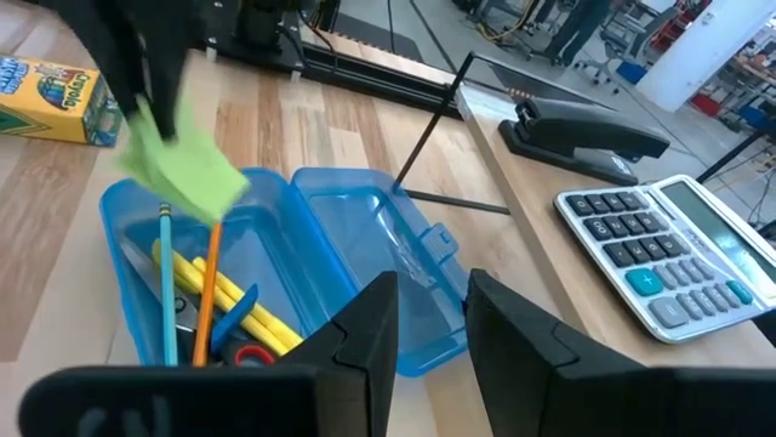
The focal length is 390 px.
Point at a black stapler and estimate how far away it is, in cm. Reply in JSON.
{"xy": [566, 134], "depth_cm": 33.2}
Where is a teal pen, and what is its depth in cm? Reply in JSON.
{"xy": [165, 226], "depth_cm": 28.2}
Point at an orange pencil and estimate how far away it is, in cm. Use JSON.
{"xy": [211, 267], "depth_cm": 27.9}
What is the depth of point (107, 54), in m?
0.20
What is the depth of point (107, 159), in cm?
33.6
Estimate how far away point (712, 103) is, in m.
4.68
